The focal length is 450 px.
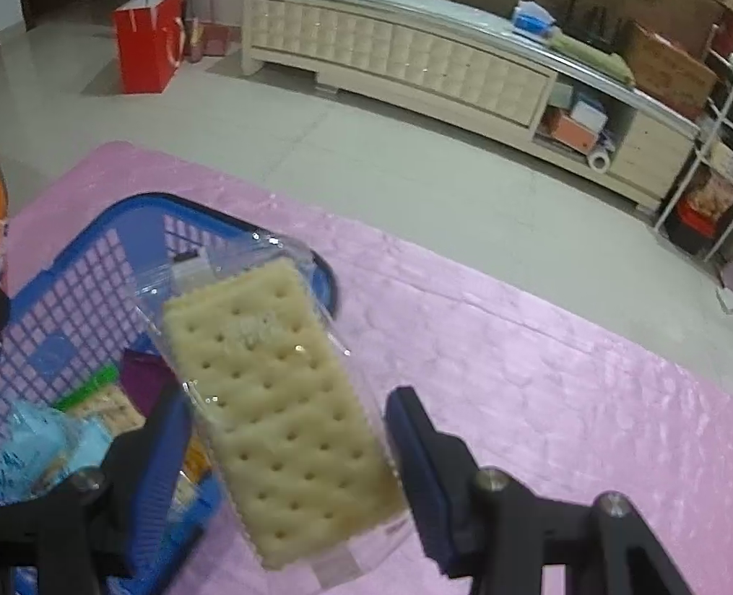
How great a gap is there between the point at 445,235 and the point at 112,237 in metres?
1.001

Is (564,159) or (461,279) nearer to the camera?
(461,279)

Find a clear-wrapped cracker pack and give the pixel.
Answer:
(280, 411)

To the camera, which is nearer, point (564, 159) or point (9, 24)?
point (564, 159)

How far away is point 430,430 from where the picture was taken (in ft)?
0.332

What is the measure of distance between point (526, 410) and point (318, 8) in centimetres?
148.1

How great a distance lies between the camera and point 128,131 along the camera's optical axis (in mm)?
1265

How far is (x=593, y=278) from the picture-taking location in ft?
3.986

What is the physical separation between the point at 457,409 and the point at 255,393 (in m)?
0.295

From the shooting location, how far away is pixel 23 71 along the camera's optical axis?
1.504 m

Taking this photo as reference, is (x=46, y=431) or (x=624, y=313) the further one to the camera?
(x=624, y=313)

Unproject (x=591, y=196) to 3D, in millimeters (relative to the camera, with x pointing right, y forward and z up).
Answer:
(861, 1482, 362)

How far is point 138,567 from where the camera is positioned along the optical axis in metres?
0.060

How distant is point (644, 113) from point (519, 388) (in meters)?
1.361

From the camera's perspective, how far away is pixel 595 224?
54.24 inches

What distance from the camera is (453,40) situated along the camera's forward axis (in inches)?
50.51

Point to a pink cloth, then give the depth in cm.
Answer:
(540, 367), 42.0 cm

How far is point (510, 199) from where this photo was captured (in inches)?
53.11

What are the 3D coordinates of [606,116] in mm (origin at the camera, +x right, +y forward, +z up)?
(877, 1310, 612)
